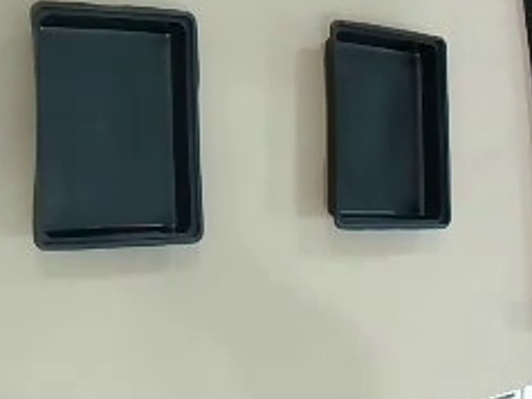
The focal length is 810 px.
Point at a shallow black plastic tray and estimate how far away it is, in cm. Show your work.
Pixel: (117, 68)
Opposite edges: (38, 125), (197, 124)
Size in pixels = √((197 − 38)² + (125 − 124)²) = 159 px
Actual size ≈ 12.9 cm
Depth = focal length × actual size / size in pixels = 810 × 12.9 / 159 = 65.7 cm
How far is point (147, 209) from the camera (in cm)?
66.5
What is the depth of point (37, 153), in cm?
59.9
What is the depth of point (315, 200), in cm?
73.2
